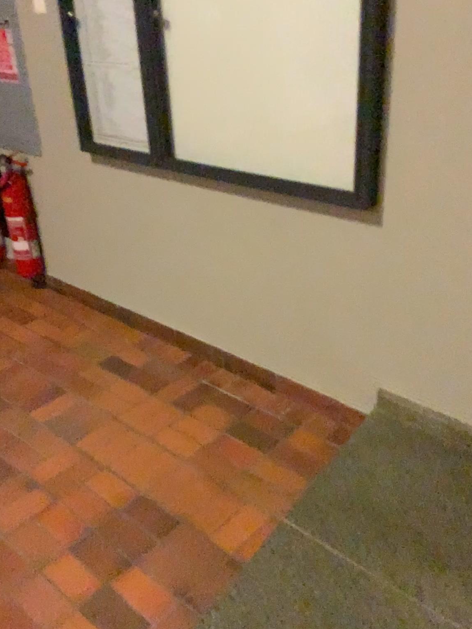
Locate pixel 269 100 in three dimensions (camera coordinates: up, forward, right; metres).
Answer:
(0.72, 2.16, 0.11)

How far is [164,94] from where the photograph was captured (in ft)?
8.06

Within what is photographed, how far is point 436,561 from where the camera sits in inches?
67.8

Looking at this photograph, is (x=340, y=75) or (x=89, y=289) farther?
(x=89, y=289)

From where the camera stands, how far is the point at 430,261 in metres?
1.98

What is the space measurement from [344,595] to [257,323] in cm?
120

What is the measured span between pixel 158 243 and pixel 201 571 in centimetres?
146

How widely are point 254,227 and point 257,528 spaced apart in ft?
3.51

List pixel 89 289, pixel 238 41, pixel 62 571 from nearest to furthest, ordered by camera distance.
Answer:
pixel 62 571 < pixel 238 41 < pixel 89 289

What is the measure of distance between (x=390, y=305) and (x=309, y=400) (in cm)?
60

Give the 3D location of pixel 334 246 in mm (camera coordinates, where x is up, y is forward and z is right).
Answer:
(233, 2220, 336)

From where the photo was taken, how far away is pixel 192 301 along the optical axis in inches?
113

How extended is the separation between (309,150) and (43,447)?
4.78 ft

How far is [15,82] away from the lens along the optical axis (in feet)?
10.5

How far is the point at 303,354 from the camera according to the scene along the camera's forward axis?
98.8 inches

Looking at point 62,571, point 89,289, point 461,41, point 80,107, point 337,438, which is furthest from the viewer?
point 89,289

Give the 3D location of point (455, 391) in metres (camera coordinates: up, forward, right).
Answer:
(-0.24, 2.10, 0.70)

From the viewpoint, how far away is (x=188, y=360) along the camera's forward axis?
2.94m

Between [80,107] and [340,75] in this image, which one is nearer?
[340,75]

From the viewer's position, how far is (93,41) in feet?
8.71

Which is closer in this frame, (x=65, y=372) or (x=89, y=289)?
(x=65, y=372)

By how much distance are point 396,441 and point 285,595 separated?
28.1 inches

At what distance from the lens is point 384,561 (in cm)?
172
